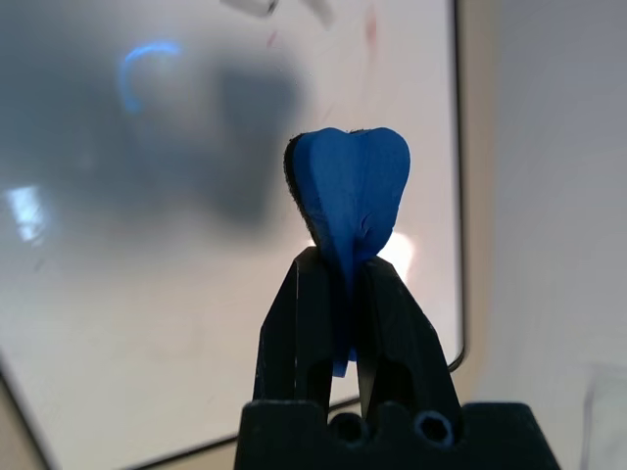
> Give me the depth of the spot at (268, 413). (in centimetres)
6.3 cm.
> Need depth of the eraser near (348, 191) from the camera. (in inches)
4.2 in.
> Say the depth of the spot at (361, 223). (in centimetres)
10.9 cm.
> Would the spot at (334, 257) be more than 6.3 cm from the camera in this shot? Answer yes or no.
Yes.
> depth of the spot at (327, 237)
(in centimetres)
10.6 cm.
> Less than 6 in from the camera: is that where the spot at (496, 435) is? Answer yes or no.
Yes.
